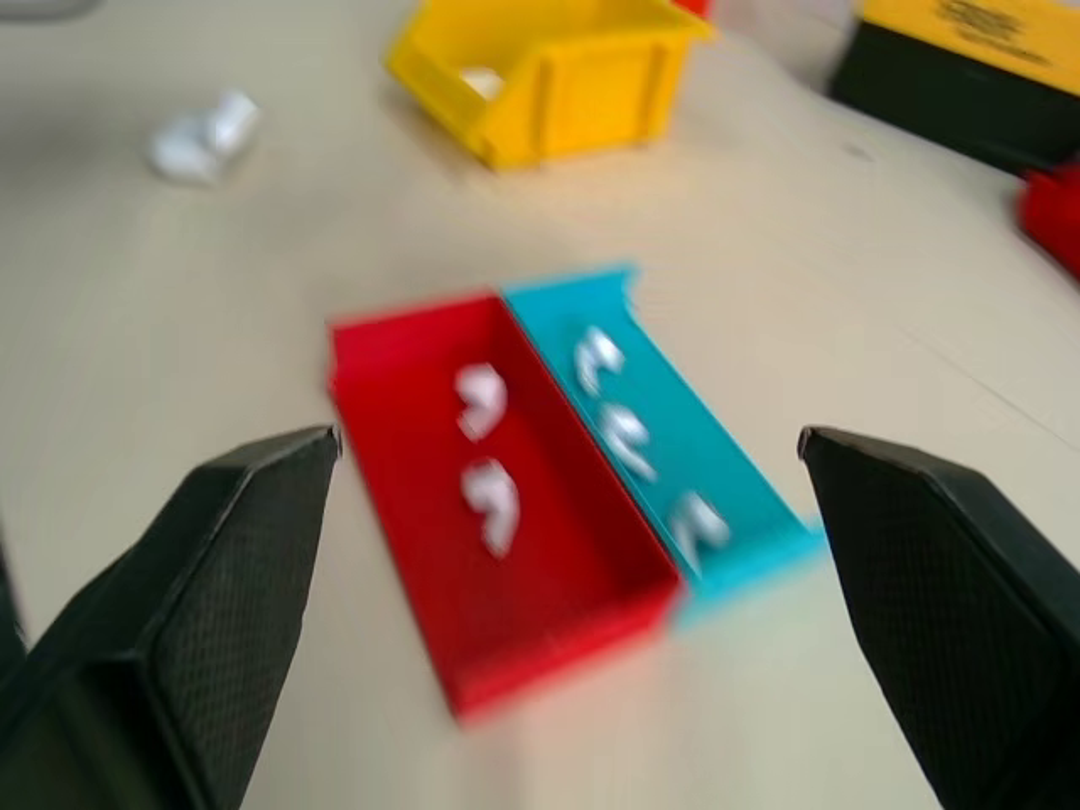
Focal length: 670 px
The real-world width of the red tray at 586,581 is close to 7.9 cm.
